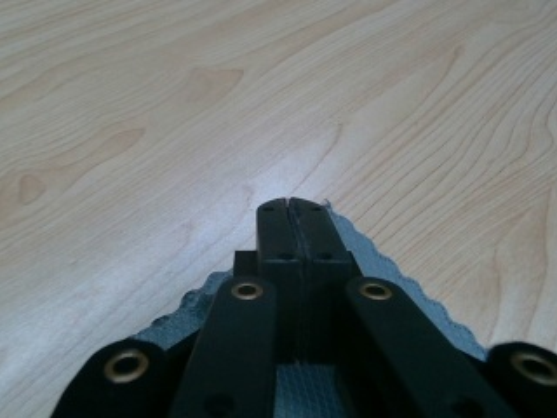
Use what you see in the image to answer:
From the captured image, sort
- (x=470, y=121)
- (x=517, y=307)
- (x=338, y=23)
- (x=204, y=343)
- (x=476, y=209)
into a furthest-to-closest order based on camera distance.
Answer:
(x=338, y=23) → (x=470, y=121) → (x=476, y=209) → (x=517, y=307) → (x=204, y=343)

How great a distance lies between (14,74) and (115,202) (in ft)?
0.324

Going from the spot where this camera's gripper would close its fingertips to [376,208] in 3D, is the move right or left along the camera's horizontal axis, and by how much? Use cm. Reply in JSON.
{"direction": "right", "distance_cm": 4.6}

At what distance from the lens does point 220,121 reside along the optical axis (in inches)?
7.67

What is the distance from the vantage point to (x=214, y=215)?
169 mm

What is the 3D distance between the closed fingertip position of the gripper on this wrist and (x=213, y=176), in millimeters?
76

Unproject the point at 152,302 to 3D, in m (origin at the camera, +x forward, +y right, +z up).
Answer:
(0.147, -0.050, -0.037)

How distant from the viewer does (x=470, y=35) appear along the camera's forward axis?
261 mm

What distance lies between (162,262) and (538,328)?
163 millimetres

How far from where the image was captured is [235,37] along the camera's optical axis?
0.227m

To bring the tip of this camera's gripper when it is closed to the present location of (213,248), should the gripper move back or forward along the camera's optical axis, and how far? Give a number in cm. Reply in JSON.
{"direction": "forward", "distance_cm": 4.8}

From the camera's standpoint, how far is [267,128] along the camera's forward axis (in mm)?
197

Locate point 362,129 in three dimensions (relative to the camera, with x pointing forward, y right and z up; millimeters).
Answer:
(207, 45, 43)

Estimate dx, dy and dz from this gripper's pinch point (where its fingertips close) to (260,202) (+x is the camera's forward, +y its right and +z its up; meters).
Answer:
(0.062, -0.010, 0.010)

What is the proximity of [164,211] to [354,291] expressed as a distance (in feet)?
0.372

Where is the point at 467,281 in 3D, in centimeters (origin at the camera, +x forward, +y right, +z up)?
(17.4, 8.4, -3.2)

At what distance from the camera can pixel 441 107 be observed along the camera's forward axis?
0.224m

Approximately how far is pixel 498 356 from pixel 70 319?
13.9 cm

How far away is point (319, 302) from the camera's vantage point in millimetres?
85

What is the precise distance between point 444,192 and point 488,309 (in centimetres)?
5.8

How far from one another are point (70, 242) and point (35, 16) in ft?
0.492

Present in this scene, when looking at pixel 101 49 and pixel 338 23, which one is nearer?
pixel 101 49

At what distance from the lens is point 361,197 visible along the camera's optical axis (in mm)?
186

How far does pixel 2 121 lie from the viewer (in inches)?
6.87

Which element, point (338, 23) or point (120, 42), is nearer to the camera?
point (120, 42)

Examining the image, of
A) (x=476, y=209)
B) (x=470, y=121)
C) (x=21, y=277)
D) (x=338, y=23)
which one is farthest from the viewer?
(x=338, y=23)
